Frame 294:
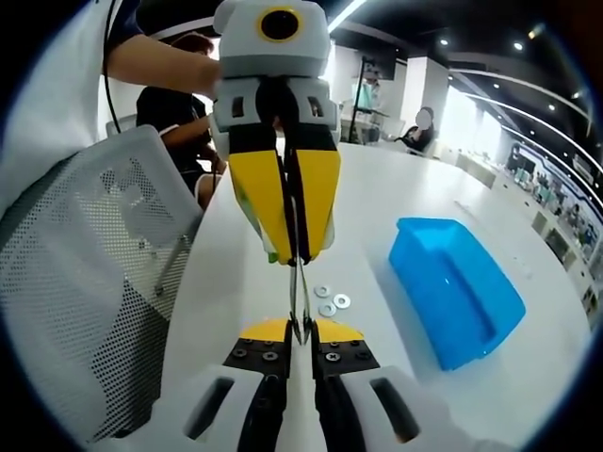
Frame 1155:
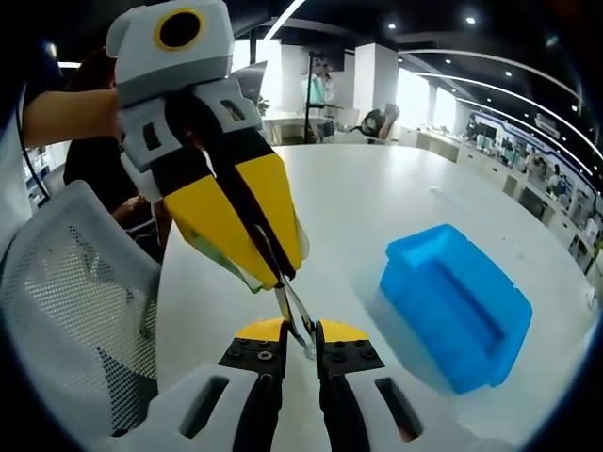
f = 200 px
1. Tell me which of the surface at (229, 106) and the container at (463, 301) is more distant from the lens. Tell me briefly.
Farther: the container at (463, 301)
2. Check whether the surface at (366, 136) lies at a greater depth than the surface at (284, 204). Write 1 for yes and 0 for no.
1
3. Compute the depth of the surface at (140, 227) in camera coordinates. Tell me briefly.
Its depth is about 53.1 centimetres.
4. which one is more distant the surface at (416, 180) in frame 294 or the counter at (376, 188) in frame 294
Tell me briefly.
It's the surface at (416, 180) in frame 294.
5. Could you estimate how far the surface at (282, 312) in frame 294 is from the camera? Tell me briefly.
About 16.0 centimetres.
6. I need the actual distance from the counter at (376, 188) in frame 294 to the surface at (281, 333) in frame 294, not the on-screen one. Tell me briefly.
The distance is about 37.0 centimetres.
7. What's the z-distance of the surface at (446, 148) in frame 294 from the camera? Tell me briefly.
The camera is 248.3 centimetres from the surface at (446, 148) in frame 294.
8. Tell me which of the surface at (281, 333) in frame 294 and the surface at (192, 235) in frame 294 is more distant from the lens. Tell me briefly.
Farther: the surface at (192, 235) in frame 294
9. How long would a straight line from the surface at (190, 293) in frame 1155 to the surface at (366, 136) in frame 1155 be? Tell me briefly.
It's about 231.4 centimetres.
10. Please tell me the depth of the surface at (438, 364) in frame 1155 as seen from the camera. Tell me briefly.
I'd say 11.4 centimetres.
